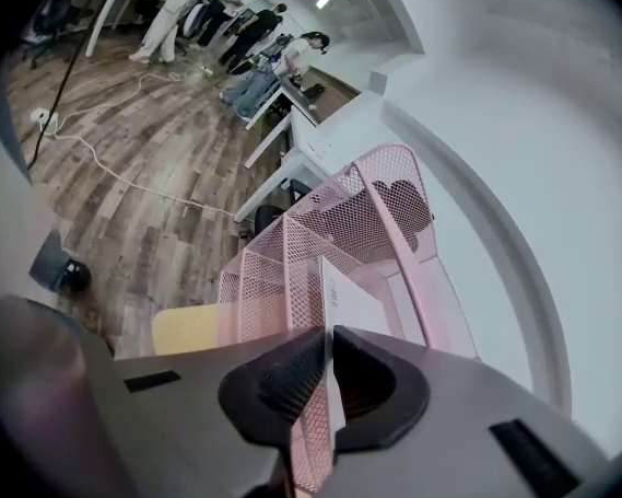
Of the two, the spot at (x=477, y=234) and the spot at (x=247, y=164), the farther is the spot at (x=247, y=164).
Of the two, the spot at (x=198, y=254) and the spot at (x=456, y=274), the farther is the spot at (x=198, y=254).
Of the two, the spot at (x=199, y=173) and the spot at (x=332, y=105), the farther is the spot at (x=332, y=105).
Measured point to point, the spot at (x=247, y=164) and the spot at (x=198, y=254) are 1098 mm apart.
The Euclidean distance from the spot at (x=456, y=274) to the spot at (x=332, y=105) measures 2755 mm.
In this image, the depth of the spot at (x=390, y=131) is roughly 1238 mm.
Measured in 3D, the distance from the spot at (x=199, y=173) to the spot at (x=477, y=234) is 1921 mm.
